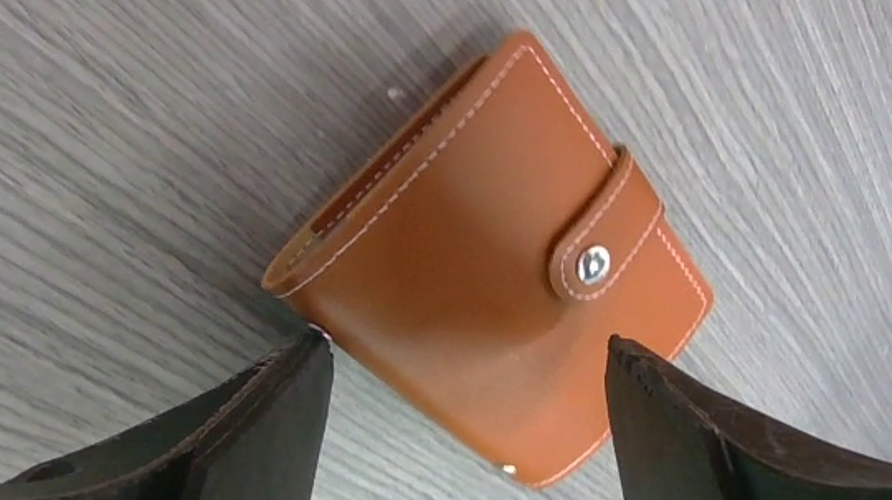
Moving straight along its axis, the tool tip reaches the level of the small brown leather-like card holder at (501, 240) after 0.7 inches.
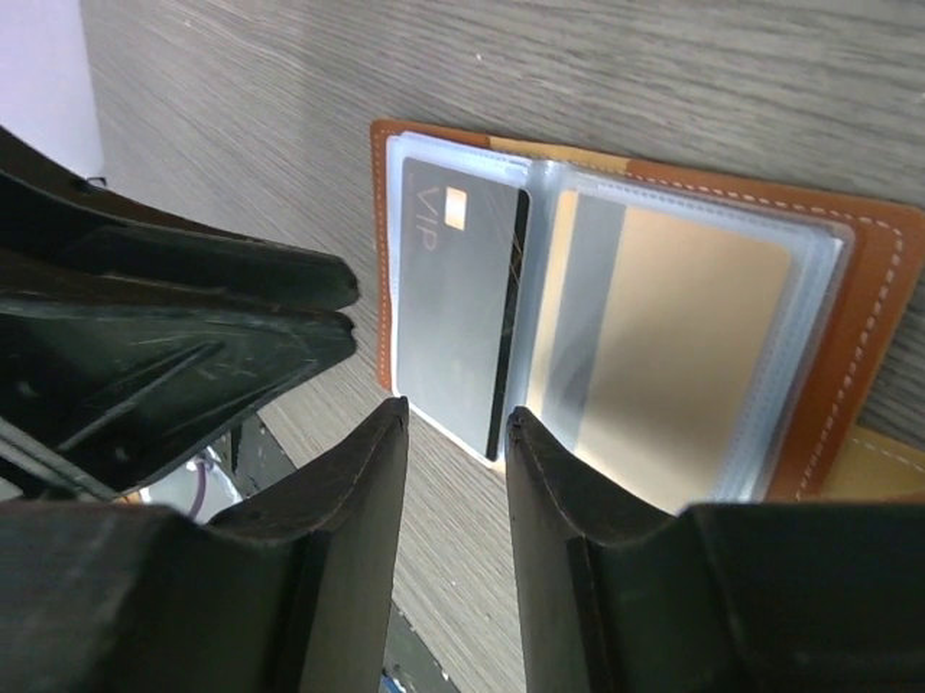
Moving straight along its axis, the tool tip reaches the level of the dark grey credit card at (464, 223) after 1.9 inches.
